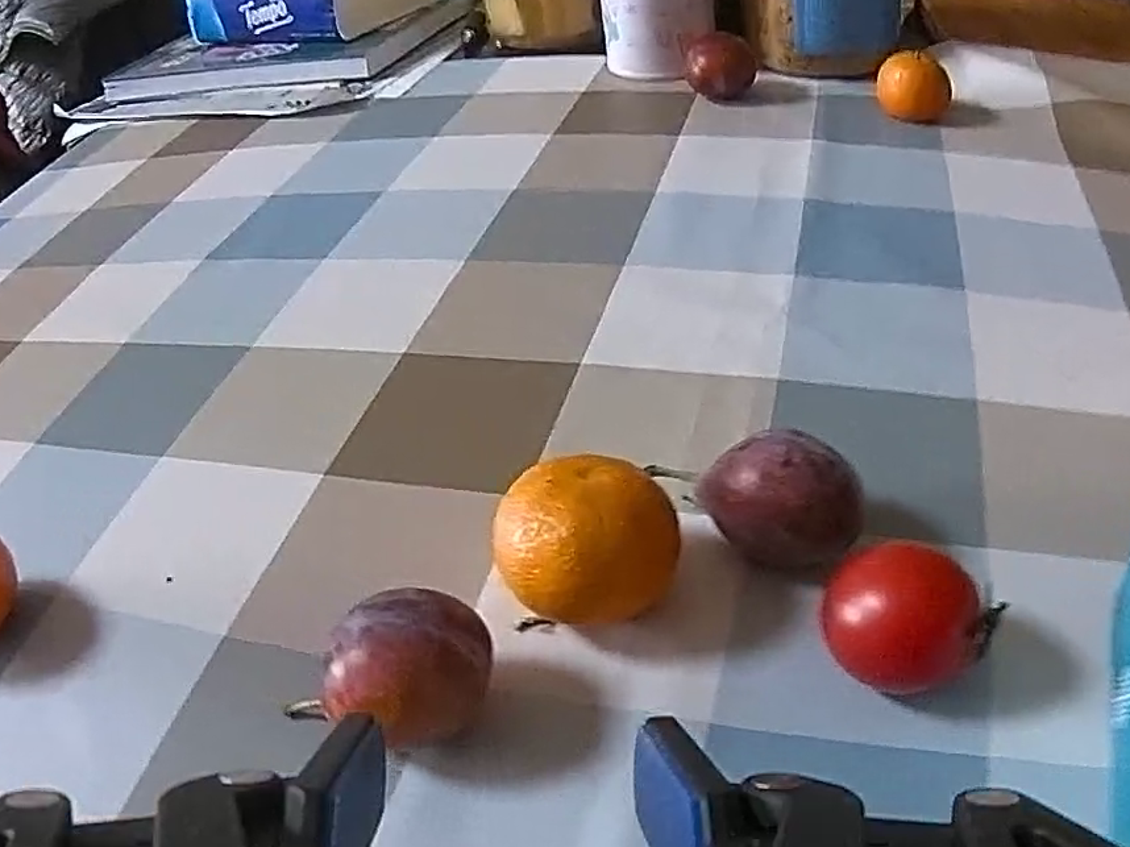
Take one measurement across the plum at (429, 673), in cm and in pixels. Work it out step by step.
Physical size ≈ 3.6 cm
Edge pixels: (328, 643), (487, 691)
Size in pixels = √((487 − 328)² + (691 − 643)²) = 166 px
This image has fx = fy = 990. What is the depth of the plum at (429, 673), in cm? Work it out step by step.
Distance = focal length × physical size ÷ size in pixels = 990 × 3.6 ÷ 166 = 21.5 cm
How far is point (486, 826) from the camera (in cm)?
20.4
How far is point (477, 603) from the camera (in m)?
0.251
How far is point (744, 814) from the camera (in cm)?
9.6
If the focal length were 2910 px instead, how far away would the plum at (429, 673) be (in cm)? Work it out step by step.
Distance = focal length × physical size ÷ size in pixels = 2910 × 3.6 ÷ 166 = 63.1 cm
